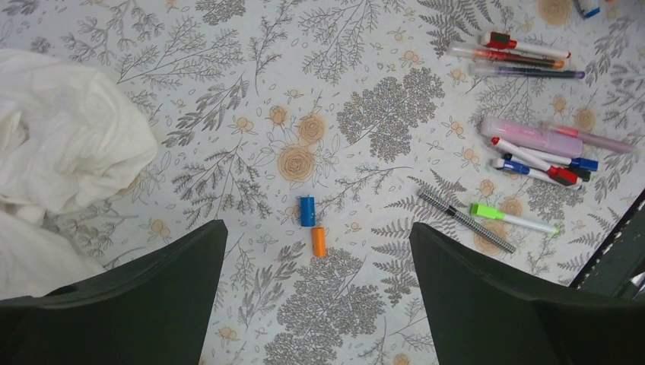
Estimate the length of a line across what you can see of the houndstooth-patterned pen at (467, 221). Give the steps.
Actual size ≈ 13.0 cm
Opposite edges: (420, 191), (514, 252)
Size in pixels = √((514 - 420)² + (252 - 191)²) = 112 px
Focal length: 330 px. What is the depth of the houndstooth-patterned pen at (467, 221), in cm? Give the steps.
Distance = focal length × actual size / size in pixels = 330 × 13.0 / 112 = 38.3 cm
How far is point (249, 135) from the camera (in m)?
0.349
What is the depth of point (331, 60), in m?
0.361
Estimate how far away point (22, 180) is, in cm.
26.7
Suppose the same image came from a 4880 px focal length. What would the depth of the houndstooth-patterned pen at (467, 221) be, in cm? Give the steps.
Distance = focal length × actual size / size in pixels = 4880 × 13.0 / 112 = 566.4 cm
